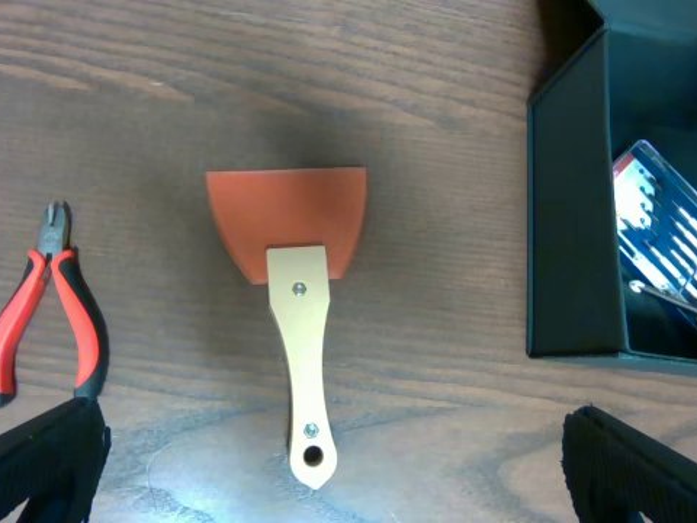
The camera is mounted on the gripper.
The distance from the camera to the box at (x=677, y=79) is 0.290m.
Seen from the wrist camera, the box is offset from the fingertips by 0.211m to the right.
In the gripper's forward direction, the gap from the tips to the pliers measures 0.158m.
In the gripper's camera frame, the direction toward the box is up.
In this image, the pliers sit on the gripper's left.
